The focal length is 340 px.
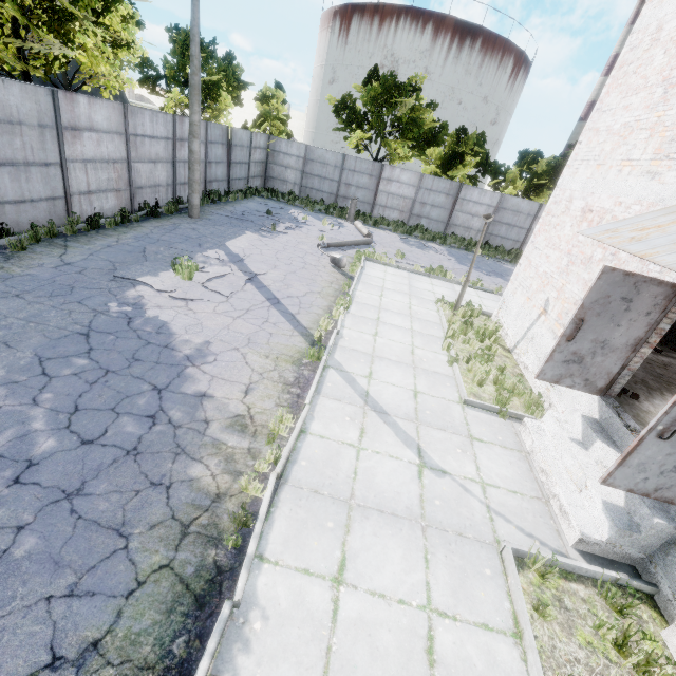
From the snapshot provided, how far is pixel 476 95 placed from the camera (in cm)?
7425

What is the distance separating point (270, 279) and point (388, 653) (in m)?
9.34

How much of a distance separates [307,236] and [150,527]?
14.7 m

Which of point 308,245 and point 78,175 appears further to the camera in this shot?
point 308,245

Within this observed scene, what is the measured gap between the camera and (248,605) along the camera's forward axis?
10.9 feet

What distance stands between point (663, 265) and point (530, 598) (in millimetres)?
4007

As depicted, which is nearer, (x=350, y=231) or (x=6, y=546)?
(x=6, y=546)

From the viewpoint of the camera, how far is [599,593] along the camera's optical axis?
4.21m

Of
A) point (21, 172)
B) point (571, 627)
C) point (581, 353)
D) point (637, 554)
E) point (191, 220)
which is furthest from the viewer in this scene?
point (191, 220)

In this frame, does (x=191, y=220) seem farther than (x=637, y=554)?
Yes

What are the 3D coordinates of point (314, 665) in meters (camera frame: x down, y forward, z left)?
(2.96, 3.05, 0.21)

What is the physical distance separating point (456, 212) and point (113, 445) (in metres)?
26.1

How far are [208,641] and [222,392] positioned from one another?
3474 mm

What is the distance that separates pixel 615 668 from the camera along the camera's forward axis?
3.55 meters

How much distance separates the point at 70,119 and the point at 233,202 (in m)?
9.99

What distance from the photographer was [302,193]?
86.5 feet

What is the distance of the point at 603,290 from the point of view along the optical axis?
17.4ft

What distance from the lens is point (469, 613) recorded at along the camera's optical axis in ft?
12.1

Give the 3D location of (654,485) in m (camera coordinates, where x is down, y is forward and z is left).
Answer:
(1.75, 4.02, -3.76)

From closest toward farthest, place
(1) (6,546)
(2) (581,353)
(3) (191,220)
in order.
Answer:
(1) (6,546) < (2) (581,353) < (3) (191,220)

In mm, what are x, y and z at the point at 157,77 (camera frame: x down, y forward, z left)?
(-15503, 20125, 10723)

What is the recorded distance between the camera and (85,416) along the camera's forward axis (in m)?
4.81

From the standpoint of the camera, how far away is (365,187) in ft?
83.3
